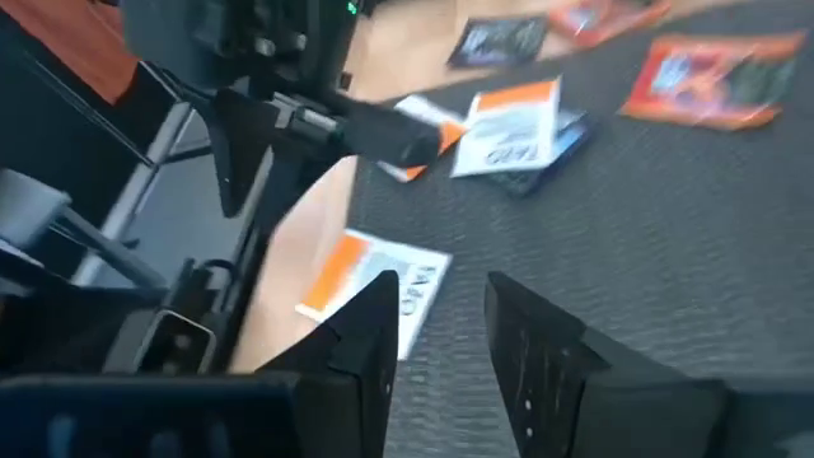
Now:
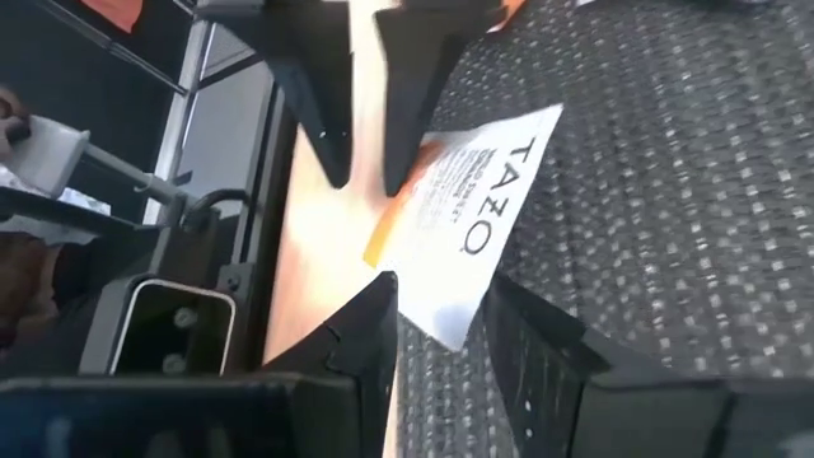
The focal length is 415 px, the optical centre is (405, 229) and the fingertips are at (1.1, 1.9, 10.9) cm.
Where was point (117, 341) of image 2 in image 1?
[138, 352]
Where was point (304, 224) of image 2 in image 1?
[271, 290]
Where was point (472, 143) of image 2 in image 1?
[391, 252]
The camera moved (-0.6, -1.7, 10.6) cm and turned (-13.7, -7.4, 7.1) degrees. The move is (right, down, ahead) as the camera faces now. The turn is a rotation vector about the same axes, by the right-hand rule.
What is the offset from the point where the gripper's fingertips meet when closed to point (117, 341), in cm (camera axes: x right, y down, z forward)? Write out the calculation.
In image 1: (138, 352)
Lens distortion: small
With the camera's turn undone = (138, 352) rotated by (13.7, 7.4, -7.1) degrees = (228, 270)
Parallax in x = 228 − 117 = 111 px
Pixels from centre = 228 − 405 = -177 px
Depth = (focal length × move right − pixels from centre × move ahead) / parallax = (415 × (-0.6) − (-177) × 10.6) / 111 = (-249 − (-1876.2)) / 111 = 1627.2 / 111 = 14.7 cm
Right of the camera = (x − centre x) × depth / focal length = (117 − 405) × 14.7 / 415 = -10.2 cm
Down from the camera = (y − centre y) × depth / focal length = (341 − 229) × 14.7 / 415 = 4.0 cm
Offset = (right, down, depth) − fingertips = (-10.2, 4.0, 14.7) − (1.1, 1.9, 10.9) = (-11.3, 2.1, 3.8) cm
Between the fingers? no
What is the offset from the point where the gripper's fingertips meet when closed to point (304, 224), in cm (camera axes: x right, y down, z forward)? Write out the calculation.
In image 1: (271, 290)
Lens distortion: small
With the camera's turn undone = (271, 290) rotated by (13.7, 7.4, -7.1) degrees = (331, 202)
Parallax in x = 331 − 304 = 27 px
Pixels from centre = 331 − 405 = -74 px
Depth = (focal length × move right − pixels from centre × move ahead) / parallax = (415 × (-0.6) − (-74) × 10.6) / 27 = (-249 − (-784.4)) / 27 = 535.4 / 27 = 19.8 cm
Right of the camera = (x − centre x) × depth / focal length = (304 − 405) × 19.8 / 415 = -4.8 cm
Down from the camera = (y − centre y) × depth / focal length = (224 − 229) × 19.8 / 415 = -0.2 cm
Offset = (right, down, depth) − fingertips = (-4.8, -0.2, 19.8) − (1.1, 1.9, 10.9) = (-5.9, -2.1, 8.9) cm
Between the fingers? no
